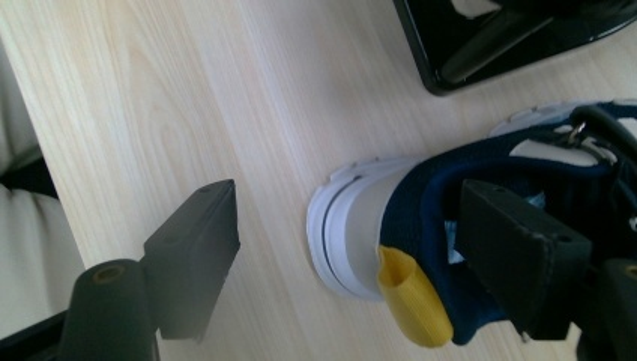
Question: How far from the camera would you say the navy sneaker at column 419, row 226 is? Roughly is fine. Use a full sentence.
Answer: The camera sees the navy sneaker at column 419, row 226 at a depth of 4 inches.

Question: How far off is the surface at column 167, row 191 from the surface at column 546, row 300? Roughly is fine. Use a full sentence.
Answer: The distance from the surface at column 546, row 300 to the surface at column 167, row 191 is 8 inches.

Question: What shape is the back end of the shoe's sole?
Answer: The back end of the sole is rounded.

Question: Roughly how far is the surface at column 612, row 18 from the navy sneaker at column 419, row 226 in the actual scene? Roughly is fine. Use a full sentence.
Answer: The navy sneaker at column 419, row 226 lies at a distance from the surface at column 612, row 18 of about 8 inches.

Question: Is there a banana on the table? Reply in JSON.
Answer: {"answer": "no"}

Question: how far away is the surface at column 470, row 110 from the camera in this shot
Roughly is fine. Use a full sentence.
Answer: The estimated depth of the surface at column 470, row 110 from the camera is 8 inches.

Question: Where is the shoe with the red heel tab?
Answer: The heel tab is yellow, not red.

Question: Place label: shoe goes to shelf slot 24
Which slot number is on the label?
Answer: Slot 24

